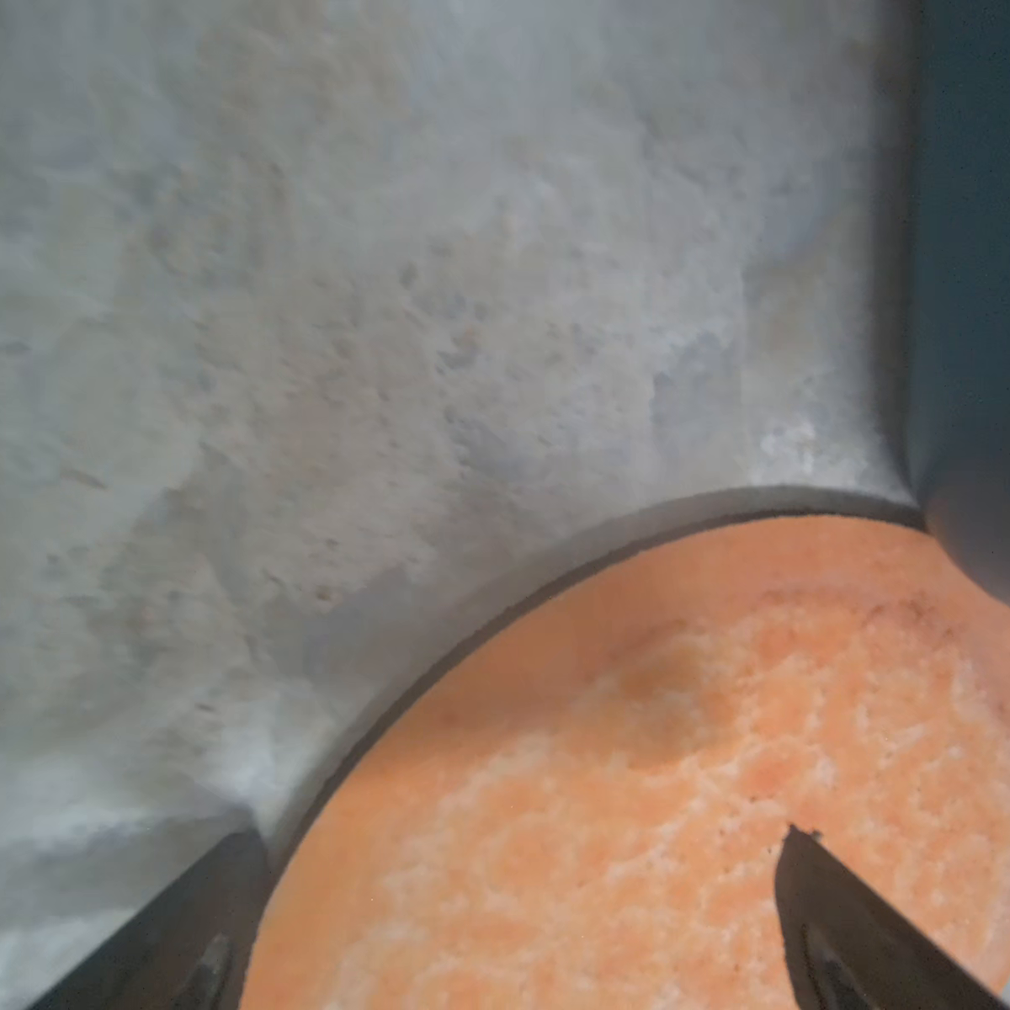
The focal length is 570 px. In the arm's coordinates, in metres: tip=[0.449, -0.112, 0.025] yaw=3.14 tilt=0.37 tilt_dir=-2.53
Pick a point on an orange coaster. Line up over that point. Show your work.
Orange coaster: pixel (783, 671)
Spot straight below the gripper: (520, 811)
Gap right in the image: about 0.053 m
Gap up in the image: about 0.017 m
Image right, in the arm's axes = (cos(yaw), sin(yaw)) = (cos(3.14), sin(3.14)) = (-1.000, 0.002)
Image up, in the arm's axes = (-sin(yaw), cos(yaw)) = (-0.002, -1.000)
Move = gap right * image right + gap up * image up = 0.053 * (-1.000, 0.002) + 0.017 * (-0.002, -1.000) = (-0.053, -0.017) m
New position = tip + move = (0.449, -0.112) + (-0.053, -0.017) = (0.396, -0.129) m
Length of the move = sqrt((-0.053)^2 + (-0.017)^2) = 0.056 m
Lined up already (within 0.02 m)? 0.056 >= 0.02, so no
